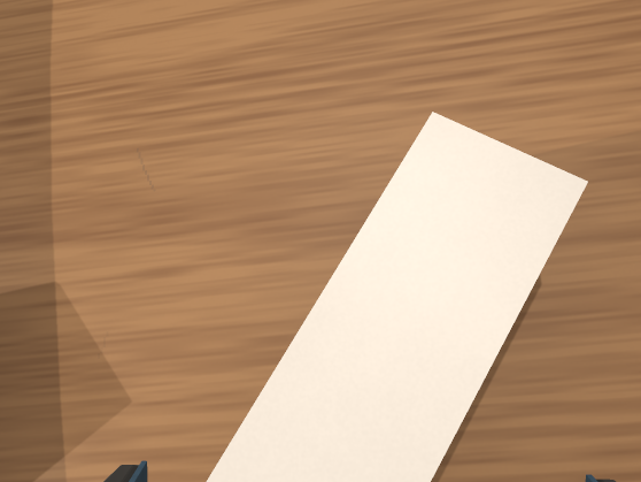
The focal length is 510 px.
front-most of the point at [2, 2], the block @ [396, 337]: The block @ [396, 337].
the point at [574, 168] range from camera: 13.4 cm.
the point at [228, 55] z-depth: 15.7 cm.
